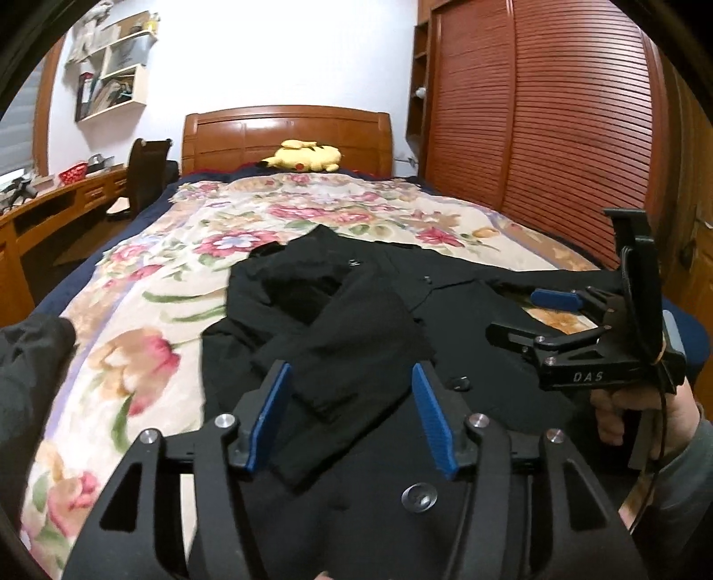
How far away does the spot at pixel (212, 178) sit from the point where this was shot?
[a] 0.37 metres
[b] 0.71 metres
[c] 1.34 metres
[c]
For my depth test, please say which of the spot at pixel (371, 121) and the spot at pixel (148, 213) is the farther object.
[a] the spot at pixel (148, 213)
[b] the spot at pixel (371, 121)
[b]
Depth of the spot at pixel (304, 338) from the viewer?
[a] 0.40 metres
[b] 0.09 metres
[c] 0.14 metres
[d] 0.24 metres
[d]
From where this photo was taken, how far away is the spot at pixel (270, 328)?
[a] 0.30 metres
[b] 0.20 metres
[a]
